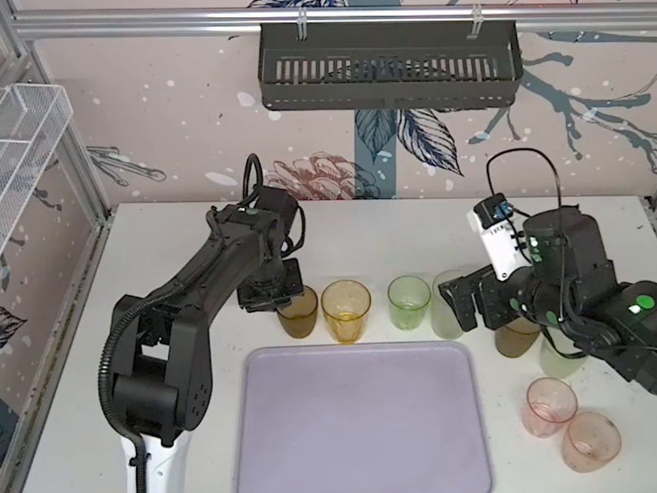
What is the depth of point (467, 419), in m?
0.922
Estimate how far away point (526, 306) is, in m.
0.635
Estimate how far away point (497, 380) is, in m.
0.975
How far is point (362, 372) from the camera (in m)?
0.991
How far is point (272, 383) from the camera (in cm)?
97.8
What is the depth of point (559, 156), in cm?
119.3
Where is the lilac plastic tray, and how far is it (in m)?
(372, 426), 0.911 m
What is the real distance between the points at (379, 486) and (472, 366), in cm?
25.4
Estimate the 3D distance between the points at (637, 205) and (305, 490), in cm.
89.0
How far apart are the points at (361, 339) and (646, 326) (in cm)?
56.5
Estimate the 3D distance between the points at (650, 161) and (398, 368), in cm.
68.5
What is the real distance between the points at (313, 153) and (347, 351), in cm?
41.2
